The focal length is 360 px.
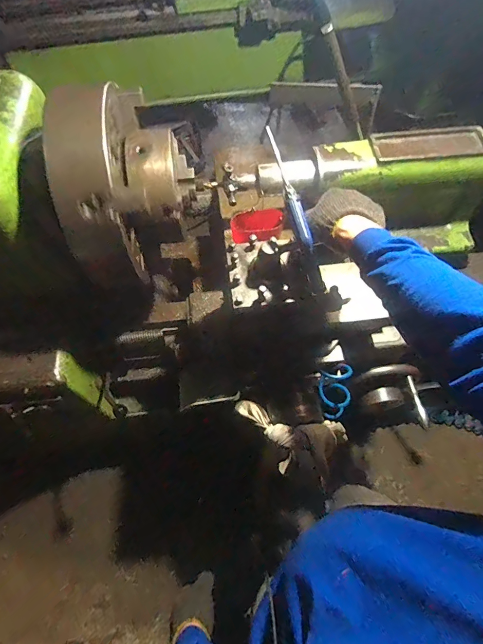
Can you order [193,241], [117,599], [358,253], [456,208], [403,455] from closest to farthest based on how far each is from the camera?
[358,253]
[456,208]
[193,241]
[117,599]
[403,455]

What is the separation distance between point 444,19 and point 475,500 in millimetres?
1826

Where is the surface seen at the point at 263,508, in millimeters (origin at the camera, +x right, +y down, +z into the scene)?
(74, 630, 1213)

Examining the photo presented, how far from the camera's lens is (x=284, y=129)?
1.900 m

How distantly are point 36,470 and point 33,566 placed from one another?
34.3 cm

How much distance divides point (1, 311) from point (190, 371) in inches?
18.69

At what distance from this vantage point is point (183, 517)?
1276 millimetres

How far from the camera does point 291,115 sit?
1.850m

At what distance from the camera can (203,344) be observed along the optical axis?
811 millimetres

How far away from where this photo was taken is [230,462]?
1.268 metres

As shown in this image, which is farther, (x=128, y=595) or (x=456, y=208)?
(x=128, y=595)

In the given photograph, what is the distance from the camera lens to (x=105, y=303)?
3.343 feet

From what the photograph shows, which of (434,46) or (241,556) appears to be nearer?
(241,556)

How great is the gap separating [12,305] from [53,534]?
1044mm

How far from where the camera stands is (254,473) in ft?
4.053

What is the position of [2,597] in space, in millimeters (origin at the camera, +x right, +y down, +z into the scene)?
(-853, 983, 1282)

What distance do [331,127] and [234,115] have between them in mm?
577

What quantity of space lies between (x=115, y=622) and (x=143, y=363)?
0.891 metres

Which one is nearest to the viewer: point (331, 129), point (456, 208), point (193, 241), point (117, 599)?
point (456, 208)

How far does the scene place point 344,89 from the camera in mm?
795

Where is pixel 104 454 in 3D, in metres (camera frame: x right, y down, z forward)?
(-0.505, 0.486, 1.321)

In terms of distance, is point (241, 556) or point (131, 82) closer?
point (241, 556)

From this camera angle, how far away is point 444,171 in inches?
30.59
